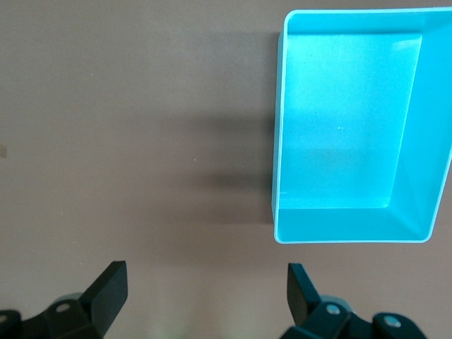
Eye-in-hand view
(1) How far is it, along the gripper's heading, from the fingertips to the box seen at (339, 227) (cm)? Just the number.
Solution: 28.0
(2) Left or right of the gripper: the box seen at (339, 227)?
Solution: right
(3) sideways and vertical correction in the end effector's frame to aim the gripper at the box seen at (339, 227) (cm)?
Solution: 19.8 to the right / 6.8 down
